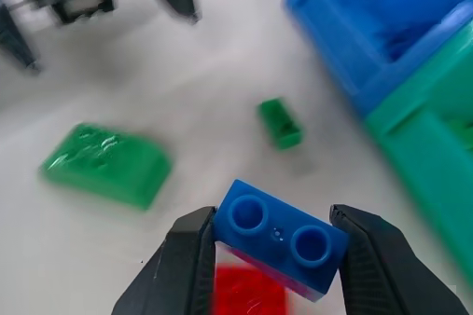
The larger green brick at pixel (111, 164), the blue brick at pixel (300, 249): which is bigger in real life?
The larger green brick
The blue brick at pixel (300, 249) is fixed in place; which horizontal direction should the larger green brick at pixel (111, 164) be shifted to reach it?
Right
Does sliding the blue brick at pixel (300, 249) across to the larger green brick at pixel (111, 164) bring it closer to the camera or take it farther from the camera?
Farther
